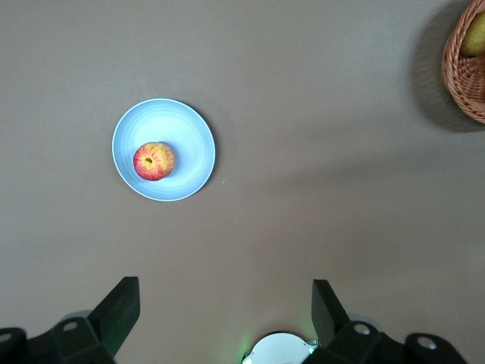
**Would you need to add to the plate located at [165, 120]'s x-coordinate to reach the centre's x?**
yes

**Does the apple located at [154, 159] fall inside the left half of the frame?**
yes

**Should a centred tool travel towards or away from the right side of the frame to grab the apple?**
away from

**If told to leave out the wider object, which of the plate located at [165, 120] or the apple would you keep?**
the apple

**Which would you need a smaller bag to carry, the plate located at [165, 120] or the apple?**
the apple

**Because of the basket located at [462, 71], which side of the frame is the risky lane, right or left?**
right

